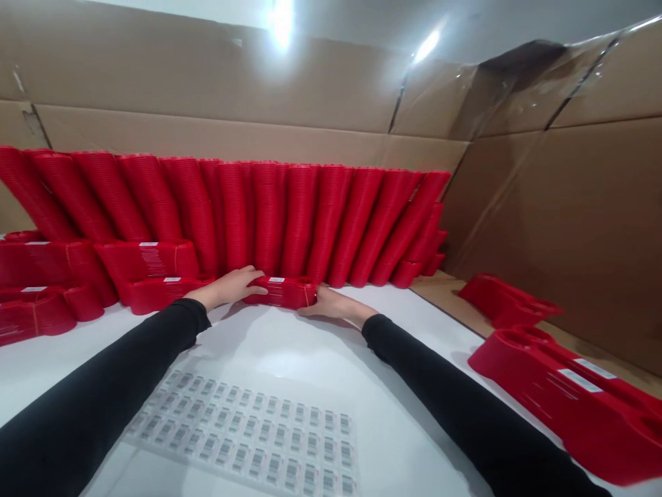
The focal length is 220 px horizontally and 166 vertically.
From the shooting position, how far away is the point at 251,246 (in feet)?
1.413

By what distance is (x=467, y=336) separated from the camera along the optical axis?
1.492 feet

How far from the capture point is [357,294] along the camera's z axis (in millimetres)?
540

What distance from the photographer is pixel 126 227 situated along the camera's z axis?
0.286m

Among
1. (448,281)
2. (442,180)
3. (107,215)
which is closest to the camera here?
(107,215)

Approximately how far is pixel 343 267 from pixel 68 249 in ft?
1.677

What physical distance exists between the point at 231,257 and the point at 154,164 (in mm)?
241

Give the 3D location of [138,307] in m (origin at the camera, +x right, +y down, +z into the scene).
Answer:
(-0.333, 0.141, 0.312)

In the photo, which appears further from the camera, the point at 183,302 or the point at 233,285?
the point at 233,285

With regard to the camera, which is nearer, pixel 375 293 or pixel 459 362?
pixel 459 362

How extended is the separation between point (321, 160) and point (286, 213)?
0.734 ft

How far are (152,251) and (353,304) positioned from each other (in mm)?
349

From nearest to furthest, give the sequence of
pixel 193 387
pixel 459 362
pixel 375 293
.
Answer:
pixel 193 387, pixel 459 362, pixel 375 293

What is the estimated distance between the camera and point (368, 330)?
0.338 meters

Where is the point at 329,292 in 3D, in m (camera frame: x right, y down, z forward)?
(-0.006, 0.101, 0.391)

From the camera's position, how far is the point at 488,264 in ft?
2.050

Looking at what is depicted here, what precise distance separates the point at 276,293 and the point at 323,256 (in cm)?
14.9

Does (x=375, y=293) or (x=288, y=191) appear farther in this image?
(x=375, y=293)

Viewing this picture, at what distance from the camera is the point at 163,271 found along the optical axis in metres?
0.331

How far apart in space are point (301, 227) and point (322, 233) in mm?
48

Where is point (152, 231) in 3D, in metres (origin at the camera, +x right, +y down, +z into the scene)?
(-0.317, -0.040, 0.326)

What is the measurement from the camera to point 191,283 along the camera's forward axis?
33.5cm

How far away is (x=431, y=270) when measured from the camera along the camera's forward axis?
67.5 centimetres
